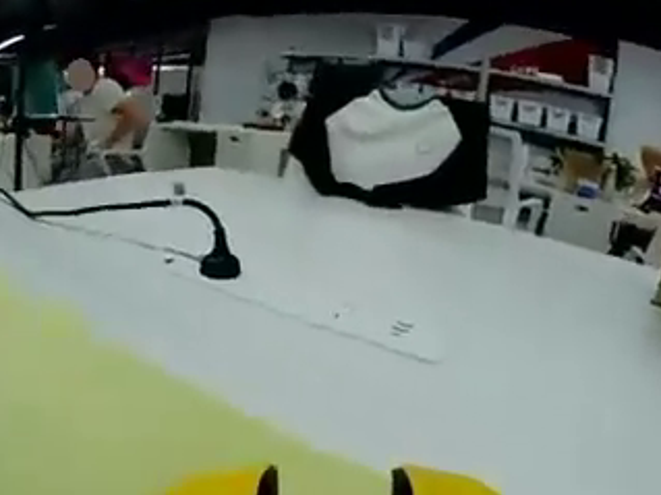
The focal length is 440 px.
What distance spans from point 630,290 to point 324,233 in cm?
44.4

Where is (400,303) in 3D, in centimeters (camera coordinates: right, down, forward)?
(6.1, 4.8, 37.4)

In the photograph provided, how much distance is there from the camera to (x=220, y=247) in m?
0.37

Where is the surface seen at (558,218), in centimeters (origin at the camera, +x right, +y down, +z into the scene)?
(134.2, -18.4, 233.2)

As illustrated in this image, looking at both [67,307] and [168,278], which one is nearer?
[67,307]

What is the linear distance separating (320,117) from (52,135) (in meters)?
1.70

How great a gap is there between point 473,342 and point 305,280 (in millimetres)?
163

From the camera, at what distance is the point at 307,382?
24.2cm

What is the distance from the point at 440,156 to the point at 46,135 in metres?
2.01

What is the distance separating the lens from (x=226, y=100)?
617.9 cm

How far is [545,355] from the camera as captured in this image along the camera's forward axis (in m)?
0.31

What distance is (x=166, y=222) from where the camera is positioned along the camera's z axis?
1.744 ft

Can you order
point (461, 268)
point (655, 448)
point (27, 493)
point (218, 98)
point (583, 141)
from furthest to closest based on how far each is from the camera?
point (218, 98) > point (583, 141) > point (461, 268) > point (655, 448) > point (27, 493)

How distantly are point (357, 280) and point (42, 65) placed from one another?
6.161ft

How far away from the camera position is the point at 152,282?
34.6 centimetres

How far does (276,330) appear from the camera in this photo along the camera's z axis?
29.7cm

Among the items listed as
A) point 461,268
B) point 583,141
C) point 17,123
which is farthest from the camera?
point 583,141

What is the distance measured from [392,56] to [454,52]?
75.7 cm

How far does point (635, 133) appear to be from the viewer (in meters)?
3.72

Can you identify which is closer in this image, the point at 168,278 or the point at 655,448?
the point at 655,448

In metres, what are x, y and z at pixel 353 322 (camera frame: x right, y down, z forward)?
(0.017, 0.056, 0.326)

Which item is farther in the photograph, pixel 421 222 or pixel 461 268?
pixel 421 222

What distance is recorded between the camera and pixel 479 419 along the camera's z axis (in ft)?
0.73
